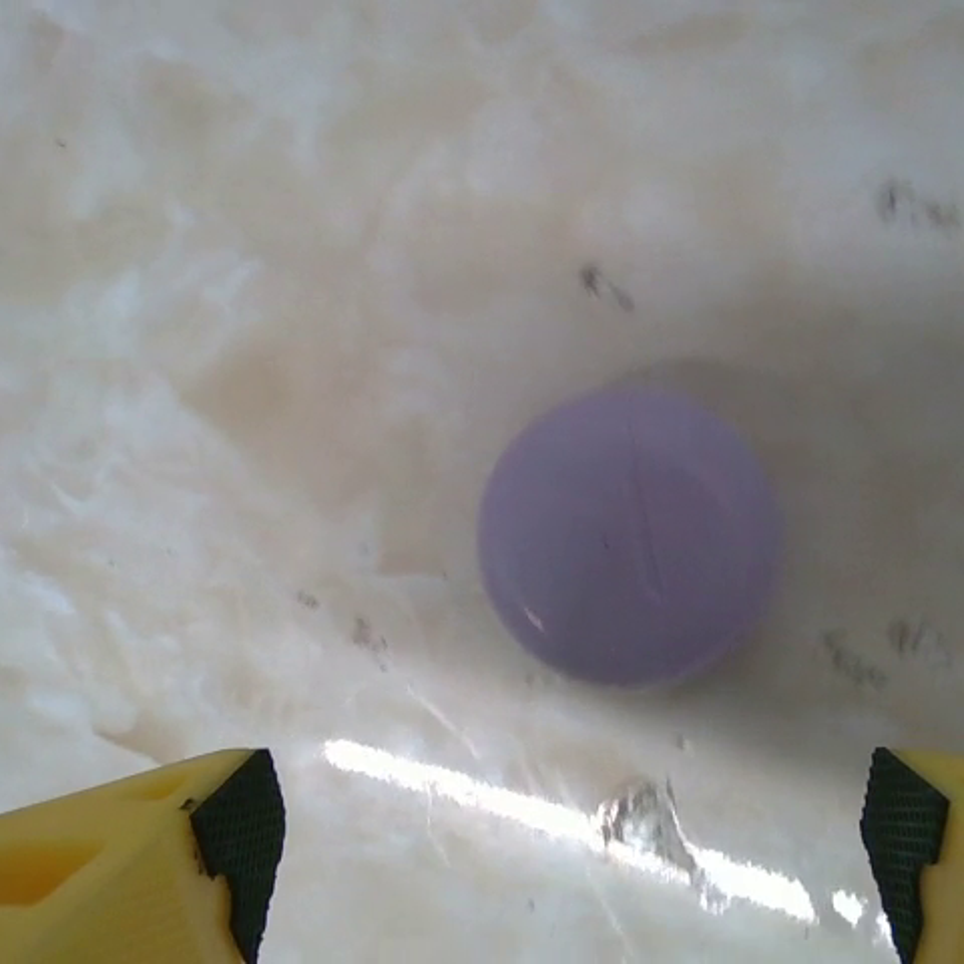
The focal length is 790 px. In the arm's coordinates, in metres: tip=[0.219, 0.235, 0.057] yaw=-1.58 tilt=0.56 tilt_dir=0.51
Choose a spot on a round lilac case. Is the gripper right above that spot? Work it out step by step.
Round lilac case: at (631, 521)
Going straight down, the gripper lands at: (655, 697)
Gap right in the image ≈ -0.003 m
Gap up in the image ≈ 0.031 m
Image right, in the arm's axes = (cos(yaw), sin(yaw)) = (cos(-1.58), sin(-1.58)) = (-0.009, -1.000)
Image up, in the arm's axes = (-sin(yaw), cos(yaw)) = (1.000, -0.009)
Move = gap right * image right + gap up * image up = -0.003 * (-0.009, -1.000) + 0.031 * (1.000, -0.009) = (0.031, 0.003) m
New position = tip + move = (0.219, 0.235) + (0.031, 0.003) = (0.250, 0.238) m
Length of the move = sqrt(0.031^2 + 0.003^2) = 0.031 m
Lined up (within 0.02 m)? 0.031 >= 0.02, so no
